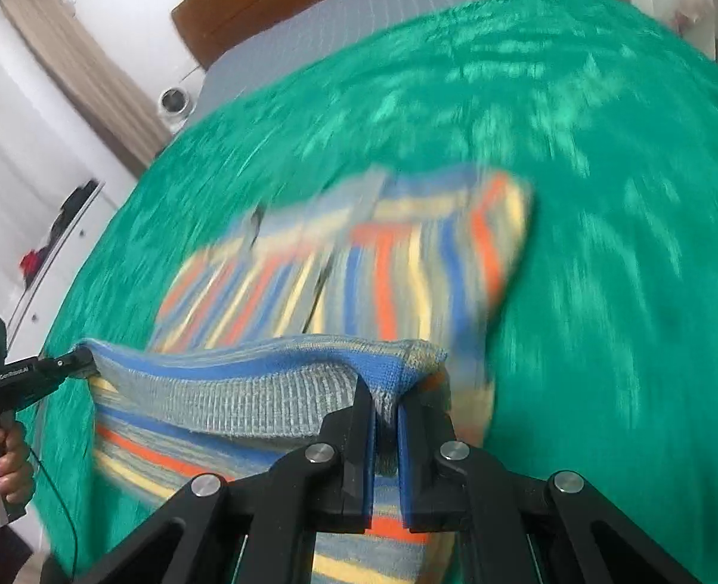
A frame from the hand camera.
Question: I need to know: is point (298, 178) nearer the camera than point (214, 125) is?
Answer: Yes

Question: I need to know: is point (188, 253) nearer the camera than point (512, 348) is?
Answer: No

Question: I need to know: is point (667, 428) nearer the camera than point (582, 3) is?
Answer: Yes

